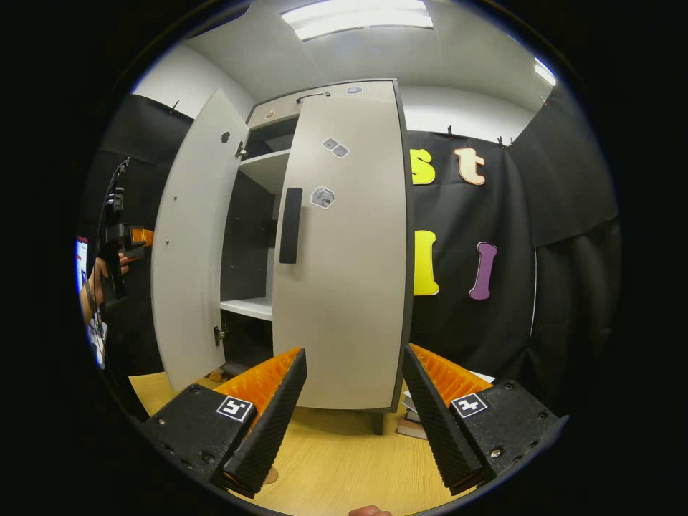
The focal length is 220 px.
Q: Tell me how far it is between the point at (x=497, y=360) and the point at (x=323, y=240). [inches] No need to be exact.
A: 41 inches
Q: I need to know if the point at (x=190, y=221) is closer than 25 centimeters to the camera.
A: no
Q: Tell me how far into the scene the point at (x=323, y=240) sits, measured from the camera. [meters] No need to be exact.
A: 0.36 meters
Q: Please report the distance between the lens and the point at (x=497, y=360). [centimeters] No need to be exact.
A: 73 centimeters
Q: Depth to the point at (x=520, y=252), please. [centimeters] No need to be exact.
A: 75 centimeters
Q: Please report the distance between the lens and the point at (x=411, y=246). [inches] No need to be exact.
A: 14 inches
